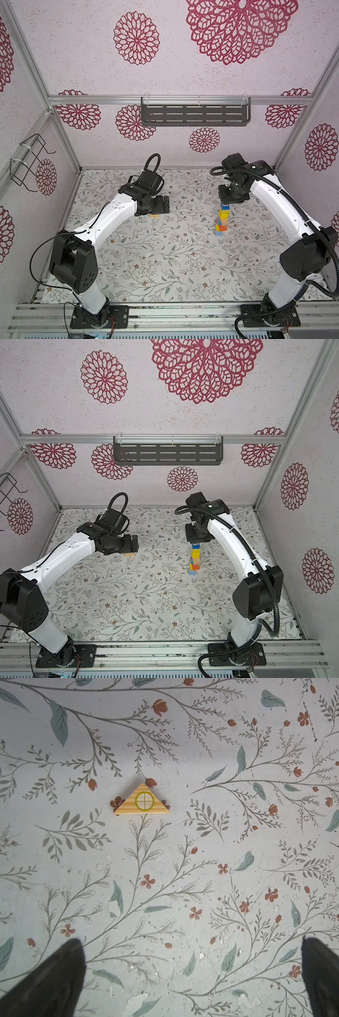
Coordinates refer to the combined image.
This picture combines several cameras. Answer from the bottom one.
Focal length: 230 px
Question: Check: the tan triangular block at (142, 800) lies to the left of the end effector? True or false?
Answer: True

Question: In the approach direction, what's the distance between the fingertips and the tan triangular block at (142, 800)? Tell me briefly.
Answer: The axial distance from the jaws to the tan triangular block at (142, 800) is 5.9 in.

